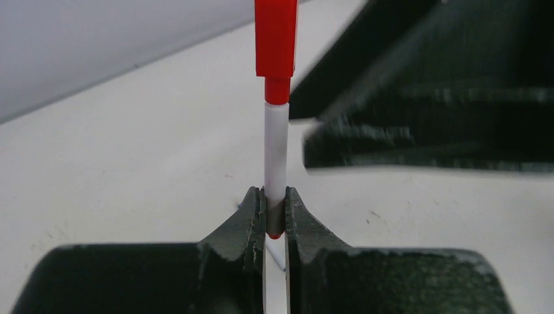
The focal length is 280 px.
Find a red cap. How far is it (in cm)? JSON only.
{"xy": [276, 12], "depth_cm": 7.8}
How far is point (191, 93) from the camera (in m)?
0.496
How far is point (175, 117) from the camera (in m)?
0.463
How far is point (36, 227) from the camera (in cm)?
35.0
